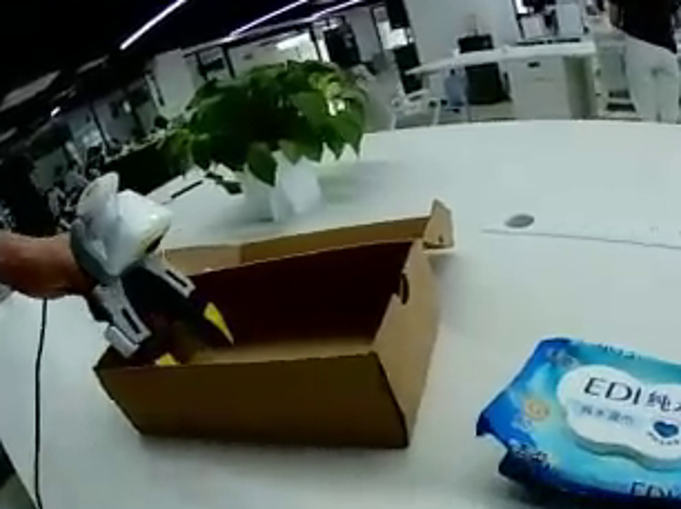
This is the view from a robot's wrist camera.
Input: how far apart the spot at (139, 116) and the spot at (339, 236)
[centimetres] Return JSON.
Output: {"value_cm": 611.7}
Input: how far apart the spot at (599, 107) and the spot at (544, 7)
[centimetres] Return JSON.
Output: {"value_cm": 295.3}
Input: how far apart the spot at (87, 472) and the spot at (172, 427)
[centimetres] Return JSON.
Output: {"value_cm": 12.4}
